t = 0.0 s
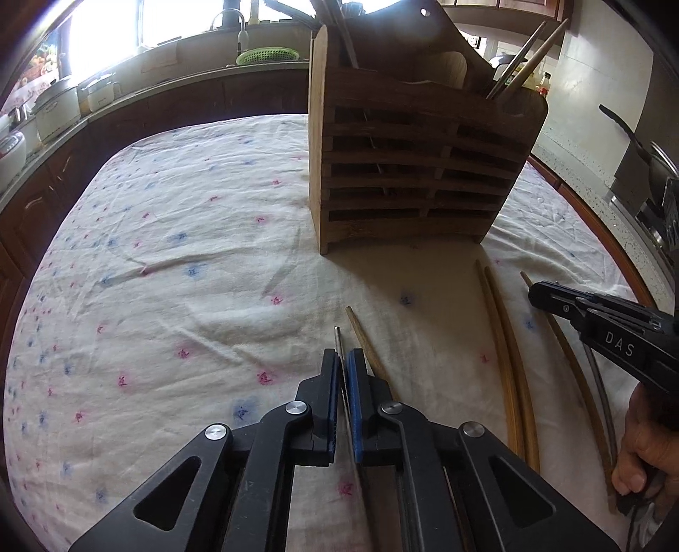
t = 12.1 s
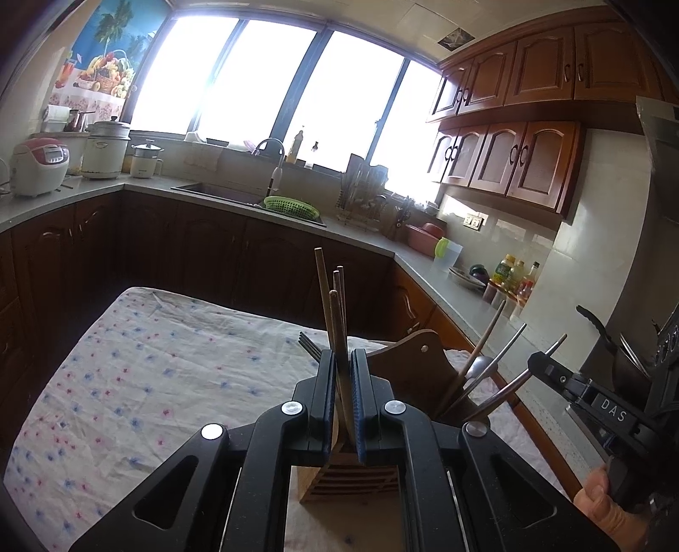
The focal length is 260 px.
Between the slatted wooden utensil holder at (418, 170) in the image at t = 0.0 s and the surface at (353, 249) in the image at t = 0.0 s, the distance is 7.4cm.
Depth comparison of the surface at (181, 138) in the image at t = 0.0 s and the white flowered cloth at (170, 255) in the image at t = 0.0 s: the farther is the surface at (181, 138) in the image at t = 0.0 s.
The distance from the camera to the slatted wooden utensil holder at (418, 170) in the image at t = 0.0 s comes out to 14.4cm.
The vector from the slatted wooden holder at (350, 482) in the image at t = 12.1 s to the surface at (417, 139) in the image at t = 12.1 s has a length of 210.4cm.
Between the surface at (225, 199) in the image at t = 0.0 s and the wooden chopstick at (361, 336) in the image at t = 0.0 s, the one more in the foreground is the wooden chopstick at (361, 336) in the image at t = 0.0 s.
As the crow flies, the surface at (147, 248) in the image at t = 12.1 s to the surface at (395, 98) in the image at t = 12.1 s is 191.1cm.
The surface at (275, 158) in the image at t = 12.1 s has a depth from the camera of 154.8cm.
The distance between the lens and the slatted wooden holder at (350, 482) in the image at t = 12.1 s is 19.3cm.
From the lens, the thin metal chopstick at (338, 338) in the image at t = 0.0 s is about 14.7cm away.
